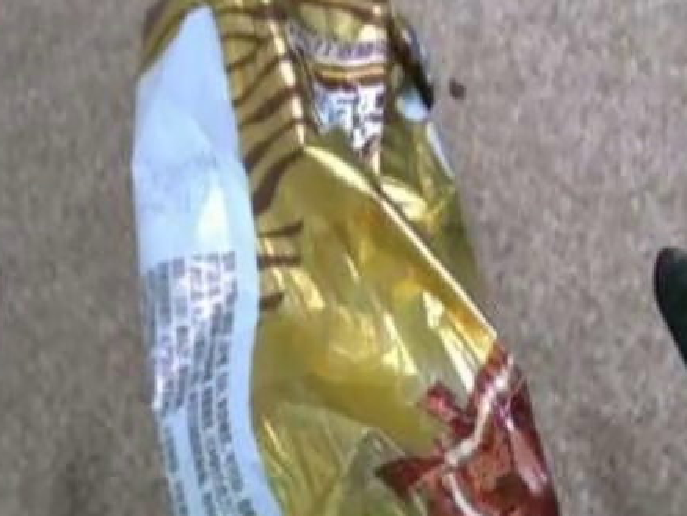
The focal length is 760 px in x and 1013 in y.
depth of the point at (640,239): 17.0 cm
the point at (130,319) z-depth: 17.0 cm
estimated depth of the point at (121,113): 18.6 cm
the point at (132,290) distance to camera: 17.2 cm
